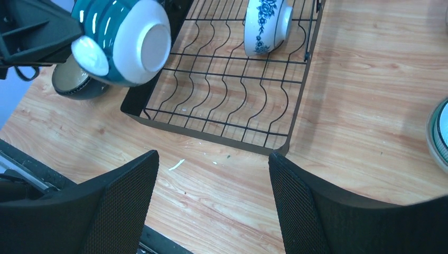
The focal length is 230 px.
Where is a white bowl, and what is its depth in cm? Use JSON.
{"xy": [268, 12], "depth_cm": 32.1}
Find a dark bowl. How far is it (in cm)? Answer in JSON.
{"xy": [75, 85], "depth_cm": 46.1}
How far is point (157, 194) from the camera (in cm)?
39.4
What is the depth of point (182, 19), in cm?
49.4
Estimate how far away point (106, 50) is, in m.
0.218
